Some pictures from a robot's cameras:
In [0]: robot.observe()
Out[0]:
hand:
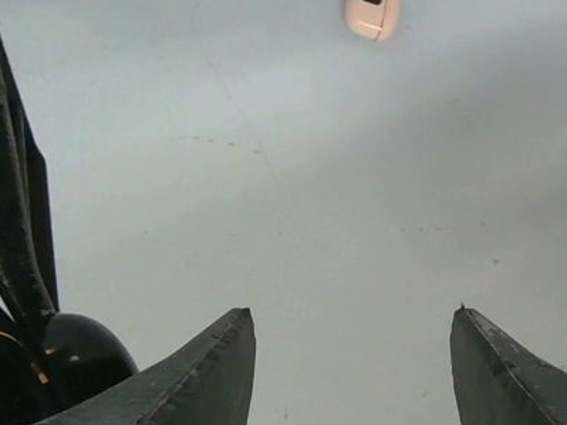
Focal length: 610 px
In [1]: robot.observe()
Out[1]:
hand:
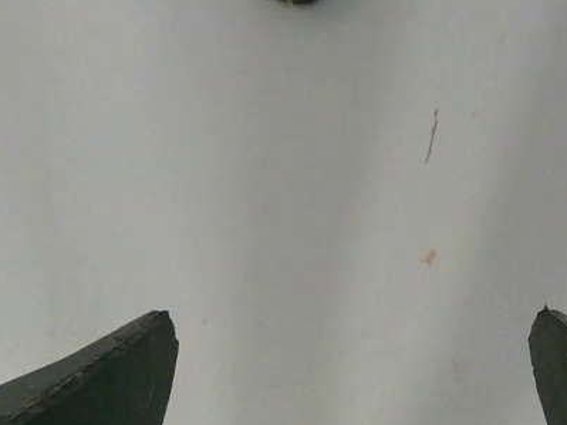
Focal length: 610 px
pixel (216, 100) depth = 33.0 centimetres.
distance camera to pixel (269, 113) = 32.4 centimetres.
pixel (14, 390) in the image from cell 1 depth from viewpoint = 9.6 centimetres.
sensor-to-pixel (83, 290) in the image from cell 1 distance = 36.2 centimetres.
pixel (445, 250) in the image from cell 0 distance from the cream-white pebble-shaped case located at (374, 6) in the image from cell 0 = 20.7 centimetres.
